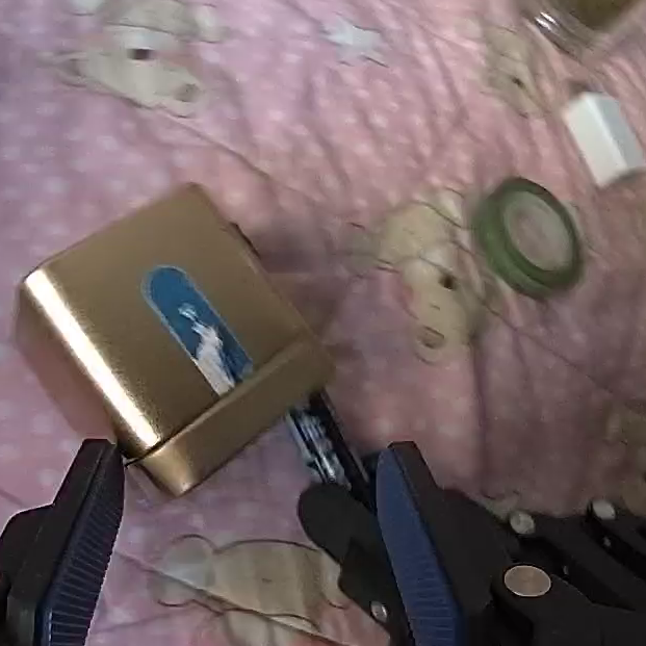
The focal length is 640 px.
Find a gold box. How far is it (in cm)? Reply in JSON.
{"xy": [157, 330], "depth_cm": 12.6}
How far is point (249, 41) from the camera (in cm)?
22.1
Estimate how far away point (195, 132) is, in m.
0.198
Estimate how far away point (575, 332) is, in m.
0.227
